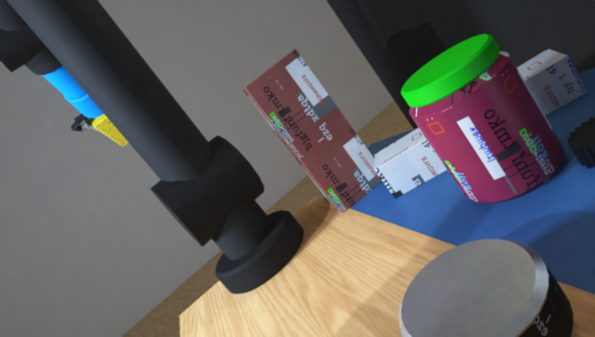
Nearer to camera: the jar at (483, 121), or the spot at (177, 133)? -> The jar at (483, 121)
How far away from the viewer does the spot at (527, 121) sit (cm)? -> 30.4 centimetres
Report the point-to-point distance between the box at (314, 130) and the jar at (483, 121). Give it in cm. -> 22.8 centimetres
closer to camera: the spot at (31, 40) or the box at (314, 130)? -> The box at (314, 130)
Find out if the spot at (421, 199) is farther than 78 centimetres from the camera
(Y/N) -> N
